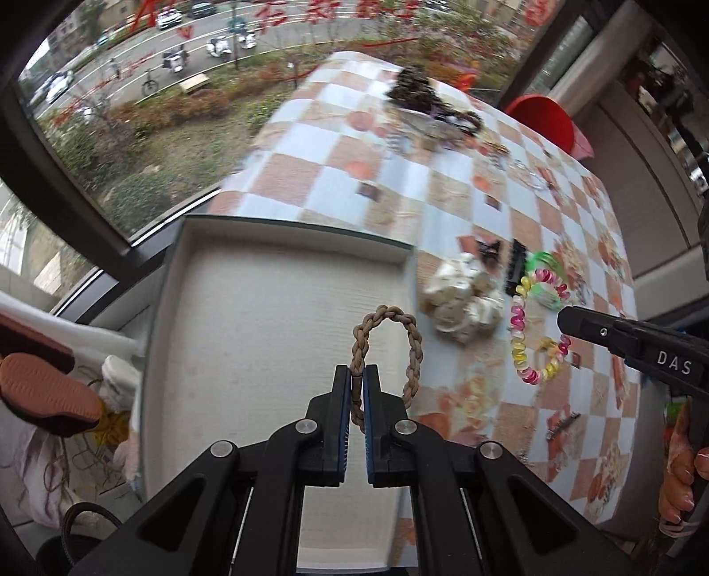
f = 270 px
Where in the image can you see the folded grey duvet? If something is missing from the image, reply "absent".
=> absent
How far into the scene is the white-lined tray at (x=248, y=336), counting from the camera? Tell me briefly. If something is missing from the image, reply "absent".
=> It's roughly 8.5 in from the lens.
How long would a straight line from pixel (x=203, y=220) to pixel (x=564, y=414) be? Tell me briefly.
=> The distance is about 18.2 in.
